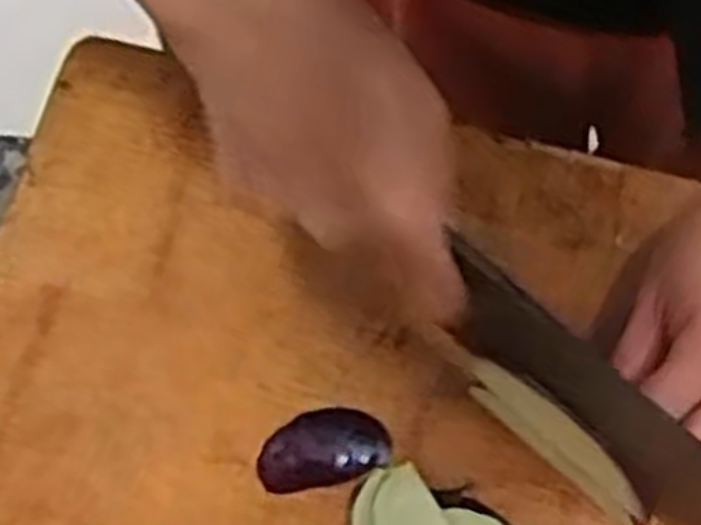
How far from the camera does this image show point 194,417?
1.546 ft

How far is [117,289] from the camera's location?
0.497 metres

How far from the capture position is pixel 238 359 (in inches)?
18.68

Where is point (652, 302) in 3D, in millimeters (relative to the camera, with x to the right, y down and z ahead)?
(113, 14, 399)

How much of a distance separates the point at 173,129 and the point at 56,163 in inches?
2.01

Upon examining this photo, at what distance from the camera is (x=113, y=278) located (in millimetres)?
499

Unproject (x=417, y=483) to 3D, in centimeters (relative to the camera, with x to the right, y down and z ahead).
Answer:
(2.7, 8.7, 43.2)

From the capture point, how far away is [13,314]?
0.501 metres

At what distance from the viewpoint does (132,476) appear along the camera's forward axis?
46.9 centimetres

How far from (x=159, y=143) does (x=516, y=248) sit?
15.9 cm

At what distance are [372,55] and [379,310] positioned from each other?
15.2 centimetres

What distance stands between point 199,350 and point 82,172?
0.310ft

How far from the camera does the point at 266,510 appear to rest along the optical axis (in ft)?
1.486

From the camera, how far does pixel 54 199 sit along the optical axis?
20.21 inches

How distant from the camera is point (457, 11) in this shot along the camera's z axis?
1.509 feet

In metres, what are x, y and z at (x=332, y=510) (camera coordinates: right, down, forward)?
(-0.006, 0.100, 0.446)
